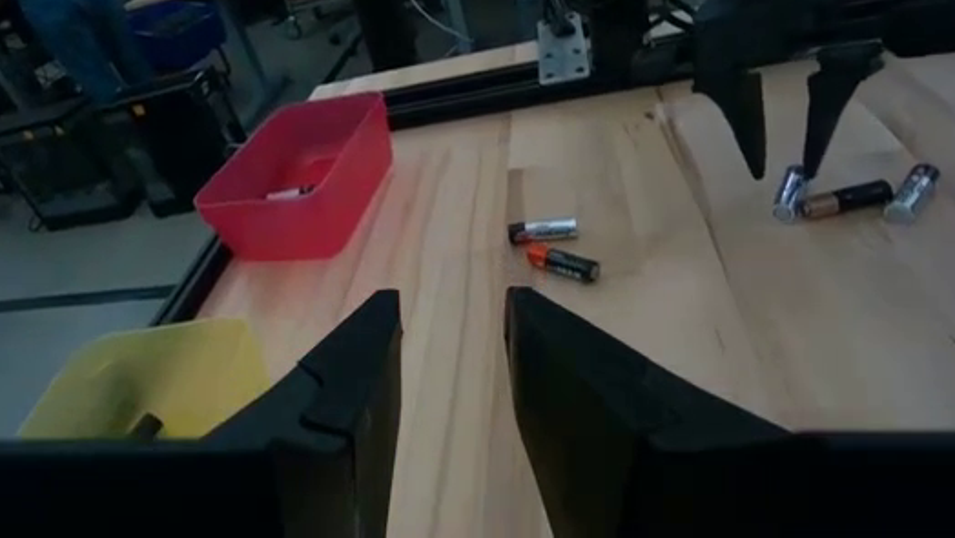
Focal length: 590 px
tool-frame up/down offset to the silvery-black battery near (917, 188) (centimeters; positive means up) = -5.1
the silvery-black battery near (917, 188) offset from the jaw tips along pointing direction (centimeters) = 24.3
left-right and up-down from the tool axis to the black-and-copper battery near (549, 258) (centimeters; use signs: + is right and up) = [+8.6, -10.7]
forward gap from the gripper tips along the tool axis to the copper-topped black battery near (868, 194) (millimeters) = 250
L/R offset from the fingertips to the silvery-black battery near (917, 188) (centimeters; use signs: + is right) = +30.0
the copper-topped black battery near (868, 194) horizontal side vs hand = right
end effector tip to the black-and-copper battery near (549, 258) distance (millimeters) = 301
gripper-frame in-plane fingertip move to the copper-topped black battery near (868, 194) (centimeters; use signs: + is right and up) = [+27.7, -5.6]
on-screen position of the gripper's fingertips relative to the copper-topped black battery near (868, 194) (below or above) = below
